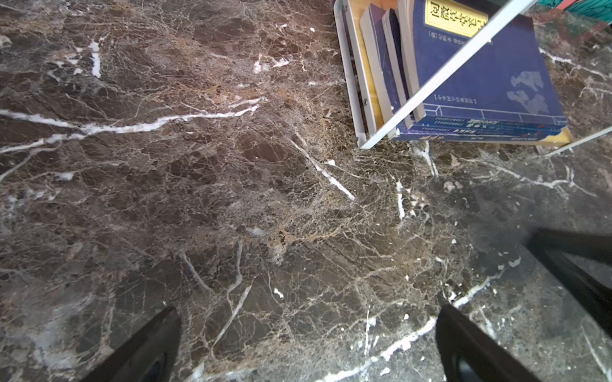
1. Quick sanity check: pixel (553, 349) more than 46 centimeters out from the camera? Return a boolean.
False
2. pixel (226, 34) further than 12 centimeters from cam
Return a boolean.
True
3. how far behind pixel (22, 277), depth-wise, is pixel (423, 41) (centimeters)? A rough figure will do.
6 centimeters.
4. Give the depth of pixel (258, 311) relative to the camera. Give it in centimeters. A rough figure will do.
21 centimeters.
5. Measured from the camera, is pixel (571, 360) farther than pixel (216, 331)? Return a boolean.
True
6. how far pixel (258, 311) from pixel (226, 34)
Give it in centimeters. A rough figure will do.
27 centimeters.
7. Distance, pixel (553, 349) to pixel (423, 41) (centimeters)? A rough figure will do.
31 centimeters.
